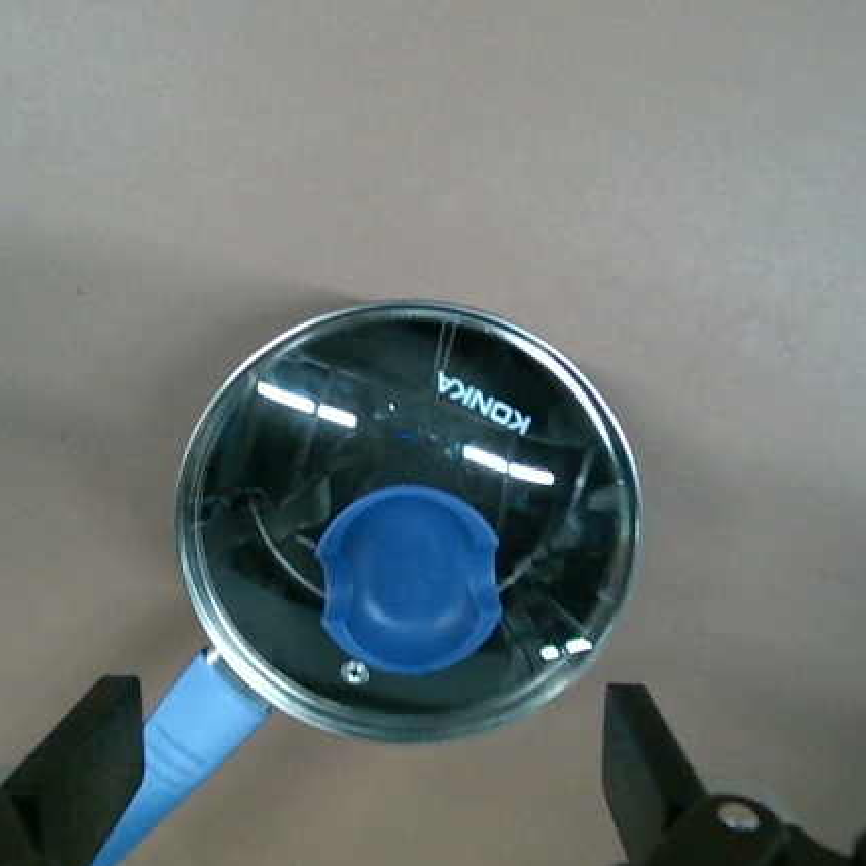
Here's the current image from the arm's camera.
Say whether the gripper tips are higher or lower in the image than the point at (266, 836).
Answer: Higher
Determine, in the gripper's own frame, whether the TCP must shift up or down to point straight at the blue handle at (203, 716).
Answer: Down
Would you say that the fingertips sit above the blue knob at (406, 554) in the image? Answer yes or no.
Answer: No
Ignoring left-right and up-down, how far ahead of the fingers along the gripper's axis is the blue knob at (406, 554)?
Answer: Roughly 8.3 cm
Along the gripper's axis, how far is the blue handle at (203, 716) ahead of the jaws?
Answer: Roughly 13.7 cm
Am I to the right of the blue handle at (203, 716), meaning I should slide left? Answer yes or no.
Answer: Yes
